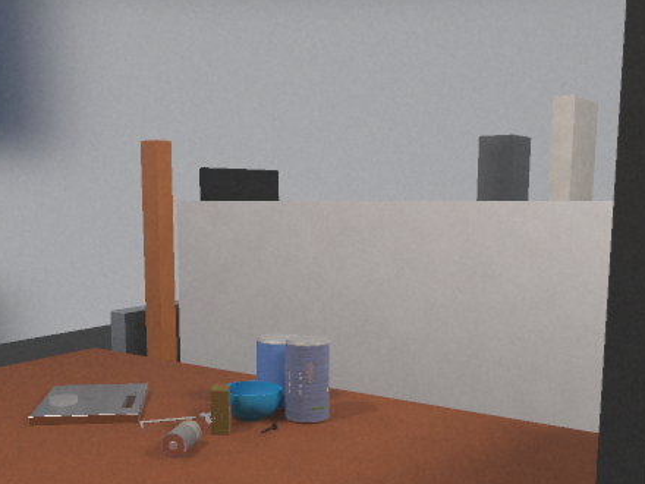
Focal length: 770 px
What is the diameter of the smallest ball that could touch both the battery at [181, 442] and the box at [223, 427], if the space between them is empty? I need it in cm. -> 4.3
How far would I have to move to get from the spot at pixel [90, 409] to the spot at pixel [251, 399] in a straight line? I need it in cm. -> 25.0
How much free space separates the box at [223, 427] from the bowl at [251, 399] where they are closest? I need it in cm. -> 1.2
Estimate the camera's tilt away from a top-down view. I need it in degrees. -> 87
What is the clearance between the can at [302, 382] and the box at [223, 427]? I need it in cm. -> 8.7
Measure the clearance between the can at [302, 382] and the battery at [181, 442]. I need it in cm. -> 15.6
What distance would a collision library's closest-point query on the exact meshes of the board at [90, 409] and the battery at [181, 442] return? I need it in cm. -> 11.9
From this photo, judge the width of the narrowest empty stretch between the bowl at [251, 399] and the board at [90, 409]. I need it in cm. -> 12.6
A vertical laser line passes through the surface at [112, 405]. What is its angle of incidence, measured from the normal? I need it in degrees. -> 0
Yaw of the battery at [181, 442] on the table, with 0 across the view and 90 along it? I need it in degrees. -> 80
